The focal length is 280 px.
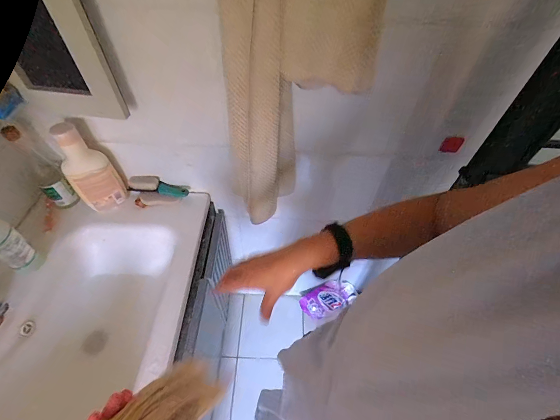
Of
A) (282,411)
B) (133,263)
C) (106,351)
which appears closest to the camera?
(282,411)

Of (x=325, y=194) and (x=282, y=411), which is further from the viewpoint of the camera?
(x=325, y=194)

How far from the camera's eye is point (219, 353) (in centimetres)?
118.4

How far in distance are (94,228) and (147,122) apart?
334 mm

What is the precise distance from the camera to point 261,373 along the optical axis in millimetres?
1231

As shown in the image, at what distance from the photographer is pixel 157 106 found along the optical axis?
0.651 m

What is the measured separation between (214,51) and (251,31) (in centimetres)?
12.4

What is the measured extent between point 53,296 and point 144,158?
408mm

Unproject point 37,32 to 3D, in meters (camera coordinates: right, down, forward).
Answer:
(-0.421, -0.309, 0.488)

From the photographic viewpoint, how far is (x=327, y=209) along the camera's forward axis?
97.8cm

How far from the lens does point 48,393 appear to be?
23.79 inches

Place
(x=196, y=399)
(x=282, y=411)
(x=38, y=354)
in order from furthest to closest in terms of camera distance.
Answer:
(x=38, y=354) → (x=282, y=411) → (x=196, y=399)

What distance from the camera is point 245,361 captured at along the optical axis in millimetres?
1225

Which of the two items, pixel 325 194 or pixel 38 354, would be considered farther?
pixel 325 194

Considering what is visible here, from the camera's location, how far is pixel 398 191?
876 mm

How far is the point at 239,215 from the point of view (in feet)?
3.140

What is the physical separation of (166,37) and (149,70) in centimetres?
9.6

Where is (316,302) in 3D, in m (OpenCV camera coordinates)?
(0.178, 0.445, 1.350)

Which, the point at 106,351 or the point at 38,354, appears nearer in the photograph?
the point at 38,354

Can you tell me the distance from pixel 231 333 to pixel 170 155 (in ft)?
2.731

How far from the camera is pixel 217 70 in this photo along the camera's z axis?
54.5 cm

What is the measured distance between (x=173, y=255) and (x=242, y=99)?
0.556 metres

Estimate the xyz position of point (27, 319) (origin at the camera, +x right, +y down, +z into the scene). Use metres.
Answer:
(-0.583, 0.253, 0.647)
